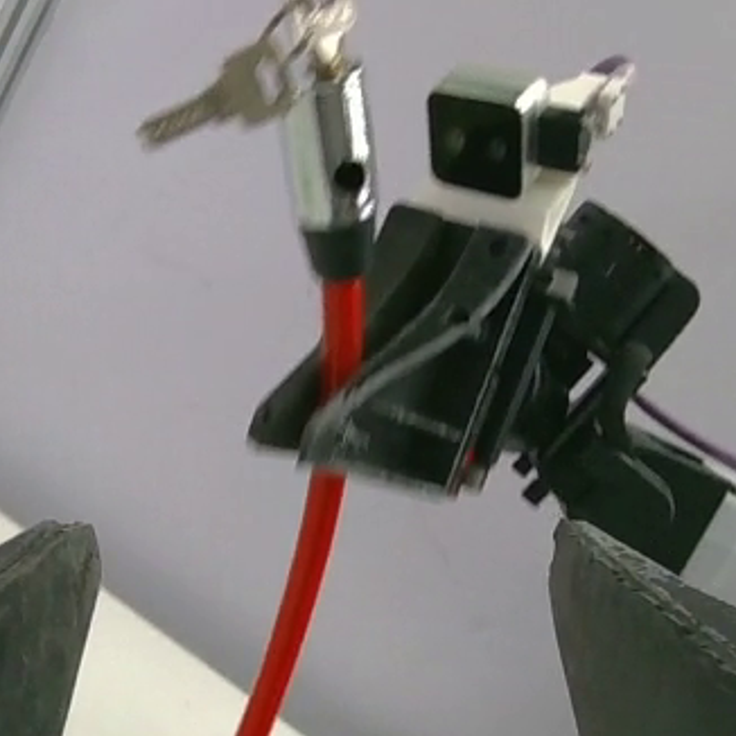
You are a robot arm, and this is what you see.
Q1. Estimate the straight-line distance from the gripper tips to the silver key located at <253, 91>.
1: 5.1in
2: 9.7in
A1. 1

